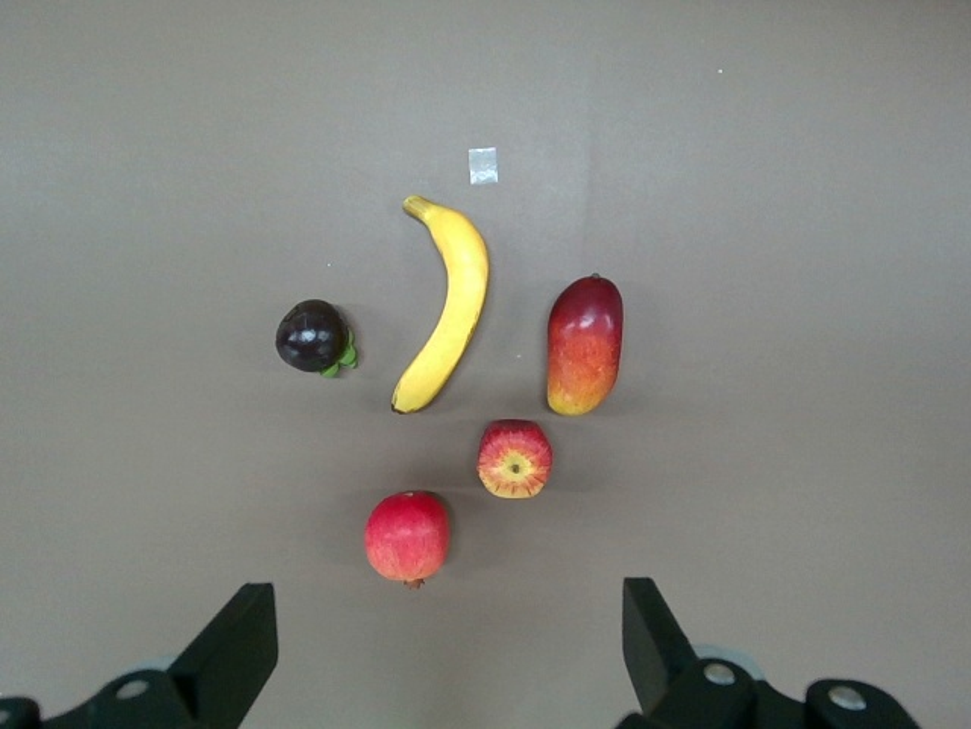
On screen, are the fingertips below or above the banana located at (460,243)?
below
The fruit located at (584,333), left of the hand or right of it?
right
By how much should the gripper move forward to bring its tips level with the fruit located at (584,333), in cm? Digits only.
32.0
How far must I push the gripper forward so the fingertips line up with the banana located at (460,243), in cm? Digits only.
33.9
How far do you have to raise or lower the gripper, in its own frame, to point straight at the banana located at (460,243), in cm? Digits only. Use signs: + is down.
-13.9
